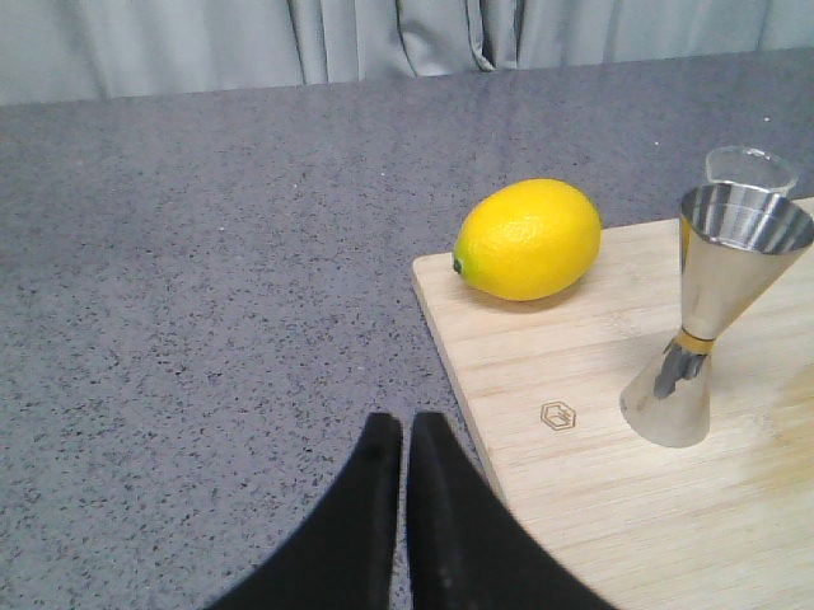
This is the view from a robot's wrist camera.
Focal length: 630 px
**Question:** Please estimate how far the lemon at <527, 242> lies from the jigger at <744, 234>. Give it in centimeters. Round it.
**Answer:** 11 centimeters

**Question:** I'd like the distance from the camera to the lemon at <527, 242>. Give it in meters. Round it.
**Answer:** 0.33 meters

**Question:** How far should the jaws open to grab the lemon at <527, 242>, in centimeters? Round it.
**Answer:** 8 centimeters

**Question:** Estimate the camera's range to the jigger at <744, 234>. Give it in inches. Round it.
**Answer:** 10 inches

